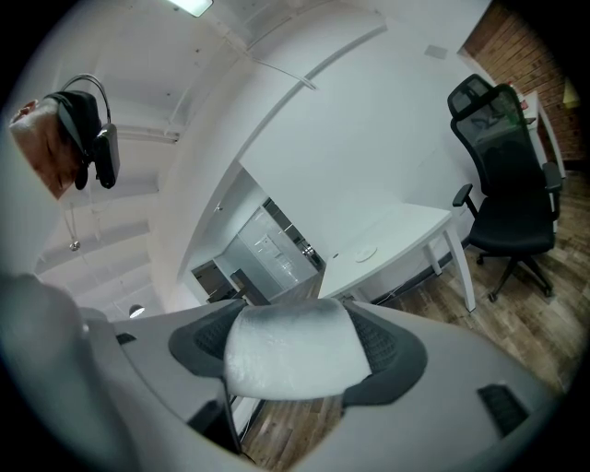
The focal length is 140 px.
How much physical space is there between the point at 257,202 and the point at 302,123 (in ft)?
9.41

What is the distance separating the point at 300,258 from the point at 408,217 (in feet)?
10.77

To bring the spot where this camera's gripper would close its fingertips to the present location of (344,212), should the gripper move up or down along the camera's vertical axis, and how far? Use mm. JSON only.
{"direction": "up", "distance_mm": 243}

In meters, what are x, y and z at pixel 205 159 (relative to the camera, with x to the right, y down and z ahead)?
(-1.108, -0.936, 1.447)

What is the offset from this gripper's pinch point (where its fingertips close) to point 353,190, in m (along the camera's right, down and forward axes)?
(0.503, -0.419, 0.961)

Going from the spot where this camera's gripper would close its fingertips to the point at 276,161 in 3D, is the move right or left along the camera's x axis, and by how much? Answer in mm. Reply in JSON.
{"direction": "left", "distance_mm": 157}

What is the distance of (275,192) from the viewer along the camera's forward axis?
4.290ft

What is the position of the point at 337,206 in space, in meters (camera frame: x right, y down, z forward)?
(0.381, -0.245, 1.149)

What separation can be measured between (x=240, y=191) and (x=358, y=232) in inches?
132.84

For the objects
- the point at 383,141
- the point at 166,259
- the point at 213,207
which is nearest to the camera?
the point at 383,141

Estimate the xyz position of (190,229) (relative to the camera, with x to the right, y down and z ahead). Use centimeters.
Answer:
(-161.9, -8.5, 188.9)

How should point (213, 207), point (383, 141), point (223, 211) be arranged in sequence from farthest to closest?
point (223, 211), point (213, 207), point (383, 141)

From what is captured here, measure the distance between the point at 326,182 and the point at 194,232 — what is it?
79.91 inches

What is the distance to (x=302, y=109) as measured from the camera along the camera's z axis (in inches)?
38.95

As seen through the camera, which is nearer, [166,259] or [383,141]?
[383,141]

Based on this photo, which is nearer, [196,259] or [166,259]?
[166,259]

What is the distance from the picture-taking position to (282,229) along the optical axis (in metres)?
3.81

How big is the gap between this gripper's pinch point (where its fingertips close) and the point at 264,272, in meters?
4.46

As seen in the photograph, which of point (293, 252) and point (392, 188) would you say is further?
point (293, 252)

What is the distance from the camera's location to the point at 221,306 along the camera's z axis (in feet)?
0.24

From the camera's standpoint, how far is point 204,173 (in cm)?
150.3

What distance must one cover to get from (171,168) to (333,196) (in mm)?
2550

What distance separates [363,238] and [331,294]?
0.55 meters

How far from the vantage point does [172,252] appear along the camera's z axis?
235.2cm

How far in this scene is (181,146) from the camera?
1.52 meters

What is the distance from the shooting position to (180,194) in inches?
70.35

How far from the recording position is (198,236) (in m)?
2.08
